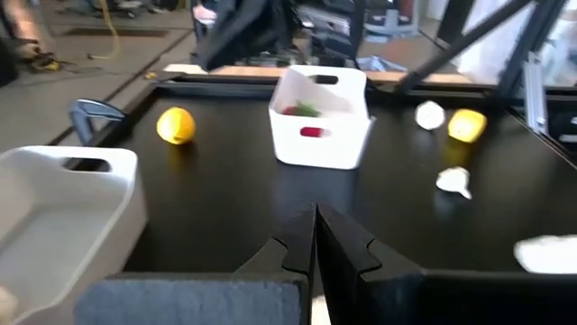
**Quick one: pixel (421, 200) or pixel (135, 62), which is farther out from the camera?
[A] pixel (421, 200) [B] pixel (135, 62)**
B

**Quick one: depth of pixel (500, 120)?
[A] 0.26 meters [B] 0.06 meters [C] 0.54 meters [D] 0.13 meters**
C

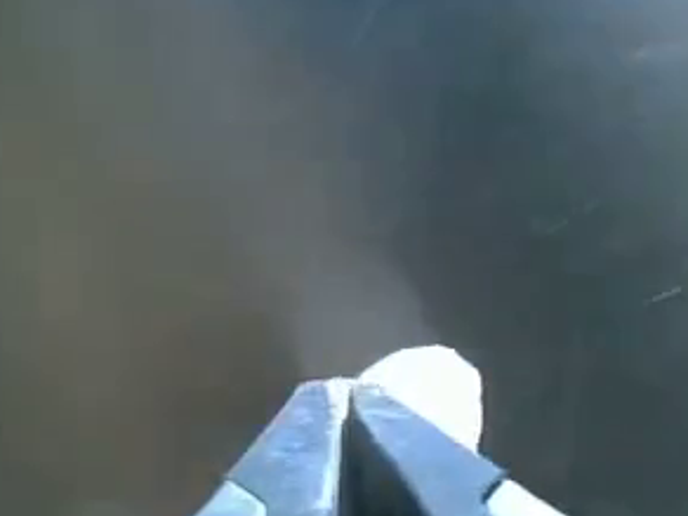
**Quick one: pixel (557, 64) or pixel (192, 503), which is farther out from the camera?
[A] pixel (192, 503) [B] pixel (557, 64)**
B

**Quick one: depth of pixel (213, 460)?
[A] 0.70 meters [B] 0.31 meters [C] 0.46 meters [D] 0.20 meters**
D

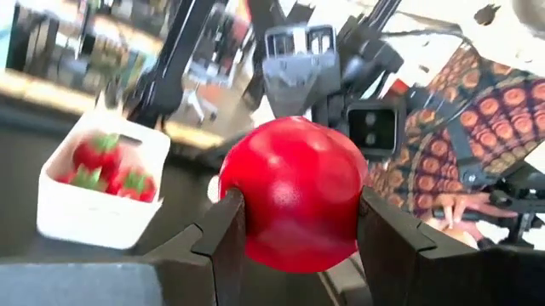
**Quick one: pixel (264, 241) or pixel (168, 61), which is farther out from the camera?
[A] pixel (264, 241) [B] pixel (168, 61)**
B

**Quick one: depth of pixel (249, 185)?
[A] 0.06 meters [B] 0.10 meters**
B

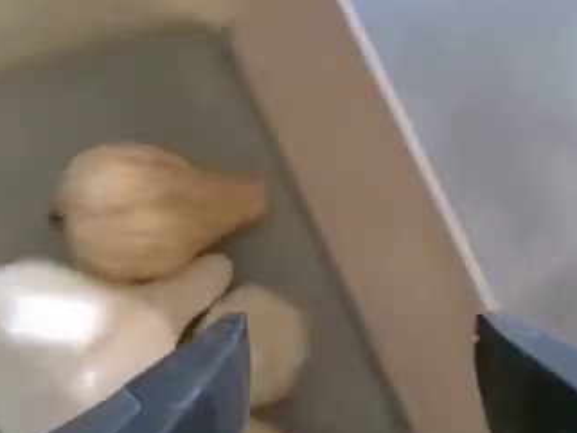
**Quick one: pixel (56, 358) or pixel (175, 54), which is farther out from the camera?
[A] pixel (56, 358) [B] pixel (175, 54)**
B

**Quick one: depth of pixel (72, 20)?
[A] 0.03 meters [B] 0.05 meters [C] 0.10 meters [D] 0.19 meters**
D

